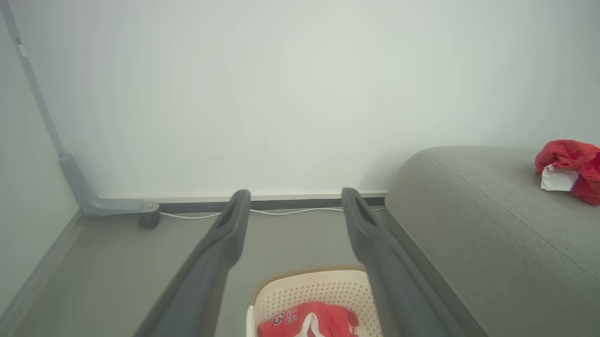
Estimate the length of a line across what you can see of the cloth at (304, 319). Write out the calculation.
Physical size ≈ 20.0 cm
Edge pixels: (271, 319), (357, 319)
Apparent size = 357 - 271 = 86 px
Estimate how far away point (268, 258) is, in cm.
68.5
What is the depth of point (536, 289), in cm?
37.4
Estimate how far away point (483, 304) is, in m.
0.46
